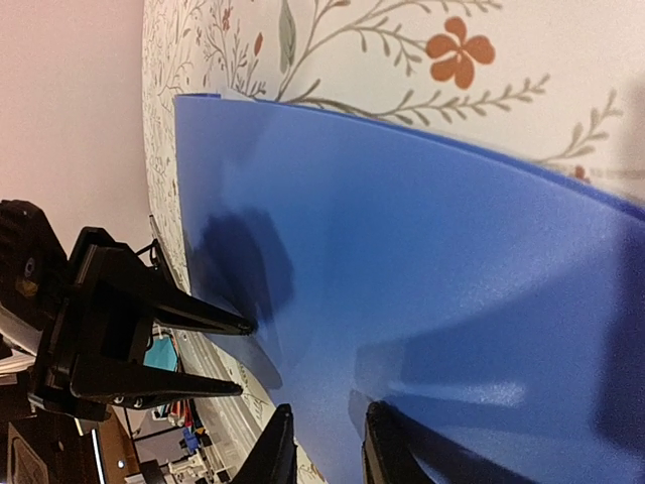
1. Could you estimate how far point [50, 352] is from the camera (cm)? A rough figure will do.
12 cm
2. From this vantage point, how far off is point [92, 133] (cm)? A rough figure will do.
54 cm
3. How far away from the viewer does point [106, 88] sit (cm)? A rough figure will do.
53 cm
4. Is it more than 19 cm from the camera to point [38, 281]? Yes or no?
no
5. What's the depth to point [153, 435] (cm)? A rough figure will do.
312 cm
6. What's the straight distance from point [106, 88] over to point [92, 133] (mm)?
92 mm
